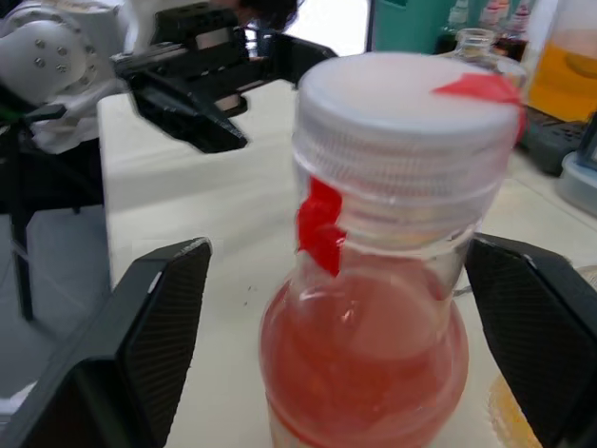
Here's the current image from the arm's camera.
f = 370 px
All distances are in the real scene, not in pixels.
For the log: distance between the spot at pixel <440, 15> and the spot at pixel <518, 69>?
~27.5 centimetres
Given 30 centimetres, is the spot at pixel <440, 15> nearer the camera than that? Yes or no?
no
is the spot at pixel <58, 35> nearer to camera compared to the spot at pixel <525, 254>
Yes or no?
no
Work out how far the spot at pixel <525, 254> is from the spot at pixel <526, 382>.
2.5 centimetres
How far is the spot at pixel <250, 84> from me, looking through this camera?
Looks like 23.9 centimetres.
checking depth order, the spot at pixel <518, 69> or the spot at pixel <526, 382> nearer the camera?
Going with the spot at pixel <526, 382>.
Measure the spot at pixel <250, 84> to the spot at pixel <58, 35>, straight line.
~12.7 centimetres
